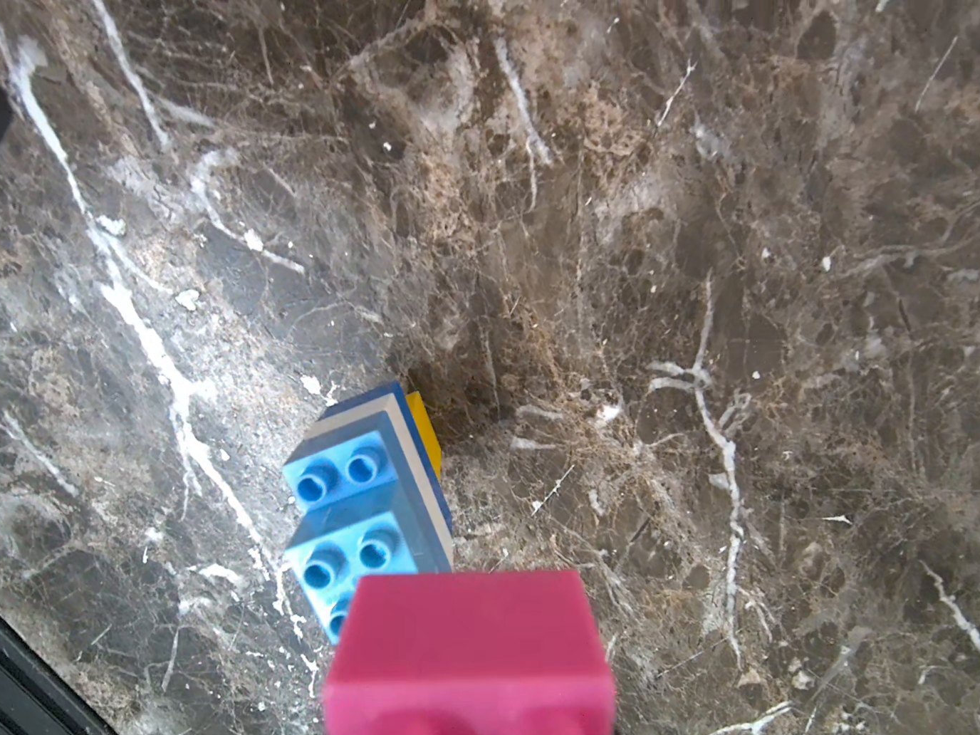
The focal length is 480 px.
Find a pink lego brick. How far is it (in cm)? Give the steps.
Position in the image: (467, 692)
Opposite edges: (324, 712), (614, 712)
Apparent size = 614 - 324 = 290 px
Actual size ~ 3.5 cm
Depth = focal length * actual size / apparent size = 480 * 3.5 / 290 = 5.8 cm
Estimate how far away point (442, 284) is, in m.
0.22
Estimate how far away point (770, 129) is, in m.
0.21
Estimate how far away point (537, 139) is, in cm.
20.5
